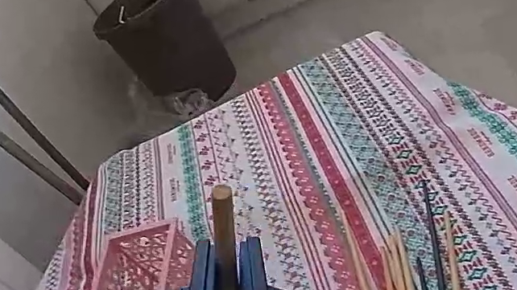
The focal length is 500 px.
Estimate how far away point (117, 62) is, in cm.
135.4
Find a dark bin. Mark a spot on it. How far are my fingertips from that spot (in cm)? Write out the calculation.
Where the fingertips would meet: pixel (232, 272), depth ≈ 12.9 cm
Dark bin: pixel (158, 26), depth ≈ 105.4 cm
Forward = object depth - fingertip depth = 105.4 - 12.9 = 92.5 cm
Right of the fingertips ≈ -15.4 cm
Down from the fingertips ≈ -27.3 cm
Distance = sqrt(forward^2 + right^2 + down^2) = sqrt(92.5^2 + (-15.4)^2 + (-27.3)^2) = 97.7 cm
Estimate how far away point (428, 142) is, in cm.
43.8
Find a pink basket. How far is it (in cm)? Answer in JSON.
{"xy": [145, 263], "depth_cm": 44.2}
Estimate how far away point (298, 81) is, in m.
0.613
